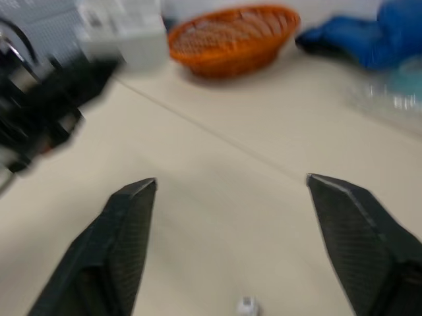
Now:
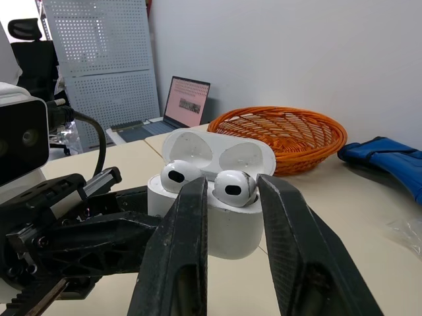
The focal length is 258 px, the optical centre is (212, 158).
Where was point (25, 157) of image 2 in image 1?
moved
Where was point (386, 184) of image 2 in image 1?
[342, 62]
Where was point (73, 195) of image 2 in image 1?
moved
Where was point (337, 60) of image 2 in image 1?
out of view
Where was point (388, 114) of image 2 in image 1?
out of view
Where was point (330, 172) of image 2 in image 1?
[289, 63]
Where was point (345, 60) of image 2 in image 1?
out of view
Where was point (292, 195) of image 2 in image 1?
on the gripper
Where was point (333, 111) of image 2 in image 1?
out of view
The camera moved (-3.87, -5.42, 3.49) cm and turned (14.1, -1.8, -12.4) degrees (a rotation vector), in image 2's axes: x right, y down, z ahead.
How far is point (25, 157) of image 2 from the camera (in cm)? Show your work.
In image 1: it moved, so can't triangulate
Depth ≈ 13.0 cm
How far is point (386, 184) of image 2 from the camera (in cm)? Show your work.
In image 1: (342, 62)
Lens distortion: small
Without the rotation = (342, 62) rotated by (-14.1, 1.8, 12.4) degrees = (357, 157)
Shift in x = 357 - 386 = -29 px
Pixels from centre = 357 - 212 = 145 px
Depth = (focal length × move right - pixels from centre × move ahead) / shift = (258 × (-3.87) - 145 × 3.49) / (-29) = (-998.46 - 506.05) / (-29) = -1504.51 / (-29) = 51.9 cm
